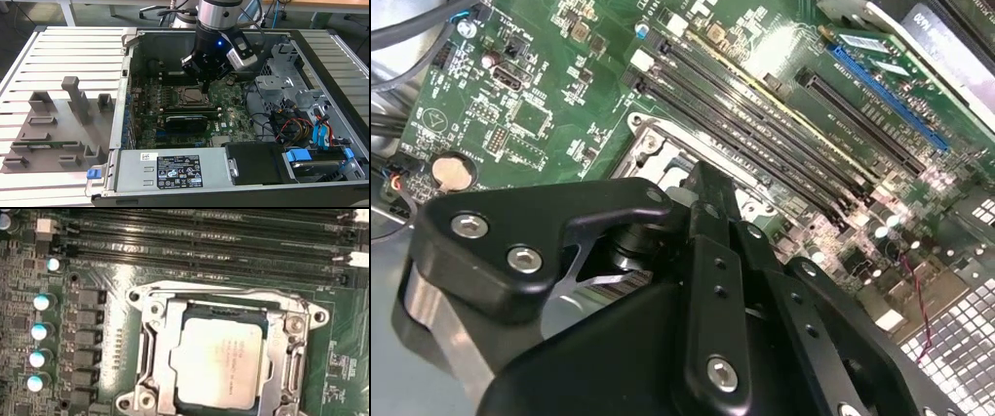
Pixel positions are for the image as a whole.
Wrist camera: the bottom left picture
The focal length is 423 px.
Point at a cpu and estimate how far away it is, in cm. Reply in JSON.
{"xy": [221, 360], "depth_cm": 21.1}
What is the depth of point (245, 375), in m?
0.211
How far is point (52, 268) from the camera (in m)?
0.210
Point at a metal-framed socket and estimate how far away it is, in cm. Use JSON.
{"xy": [149, 377], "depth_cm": 21.8}
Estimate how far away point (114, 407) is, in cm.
22.3
